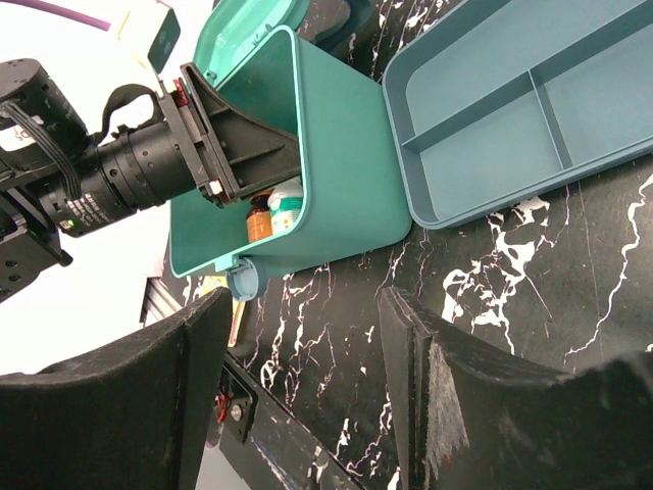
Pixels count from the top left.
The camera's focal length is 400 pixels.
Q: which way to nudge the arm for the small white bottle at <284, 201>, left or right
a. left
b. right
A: a.
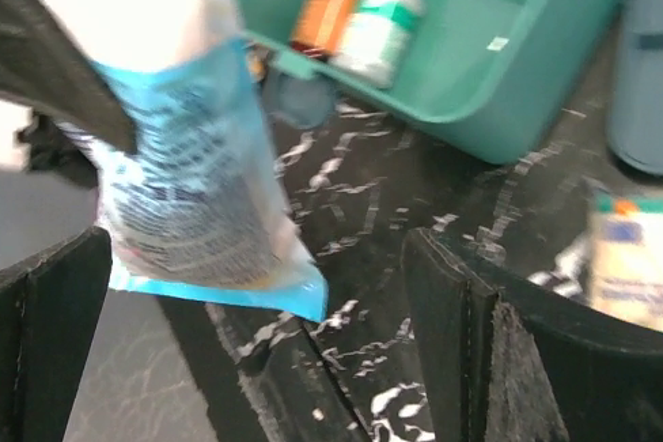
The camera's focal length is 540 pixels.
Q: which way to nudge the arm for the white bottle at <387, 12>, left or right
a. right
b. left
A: a.
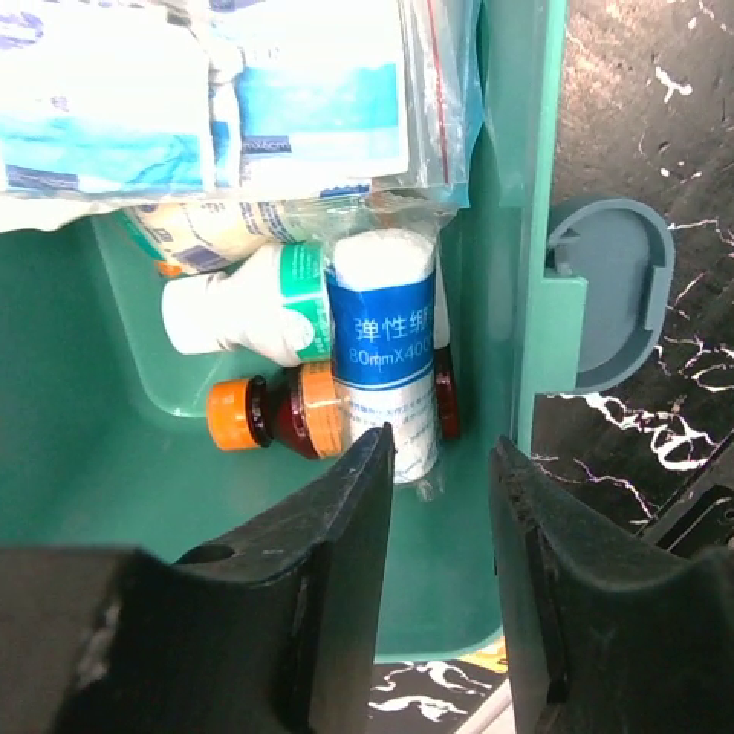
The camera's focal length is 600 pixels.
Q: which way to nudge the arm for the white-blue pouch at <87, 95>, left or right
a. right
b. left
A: b.
